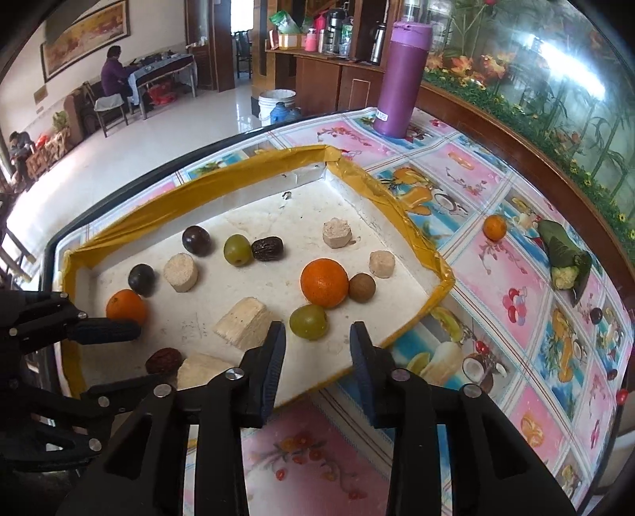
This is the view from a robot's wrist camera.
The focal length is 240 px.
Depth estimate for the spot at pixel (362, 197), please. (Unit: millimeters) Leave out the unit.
222
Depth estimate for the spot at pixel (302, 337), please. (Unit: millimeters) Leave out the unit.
164
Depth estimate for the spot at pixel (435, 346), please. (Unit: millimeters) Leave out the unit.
170
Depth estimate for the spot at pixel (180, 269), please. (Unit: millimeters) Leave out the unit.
175
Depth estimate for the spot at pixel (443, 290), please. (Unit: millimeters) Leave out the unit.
157
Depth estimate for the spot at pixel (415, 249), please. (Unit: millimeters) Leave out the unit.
191
